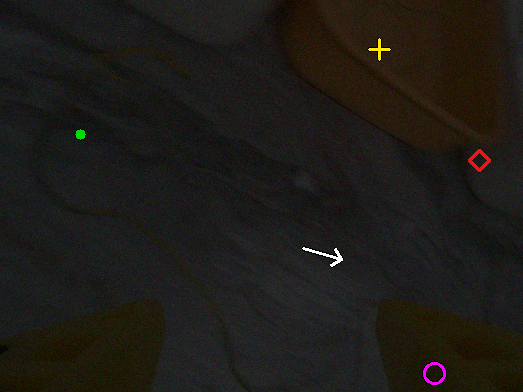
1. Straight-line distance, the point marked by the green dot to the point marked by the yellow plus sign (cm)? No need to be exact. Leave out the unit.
32
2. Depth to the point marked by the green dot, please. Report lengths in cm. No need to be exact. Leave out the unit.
20
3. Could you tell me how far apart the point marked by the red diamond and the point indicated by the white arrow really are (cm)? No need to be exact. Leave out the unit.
23
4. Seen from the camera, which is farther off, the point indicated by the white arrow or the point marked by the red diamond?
point marked by the red diamond
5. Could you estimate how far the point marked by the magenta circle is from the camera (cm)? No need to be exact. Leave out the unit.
6
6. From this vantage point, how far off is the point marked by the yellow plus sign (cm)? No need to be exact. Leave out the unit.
36
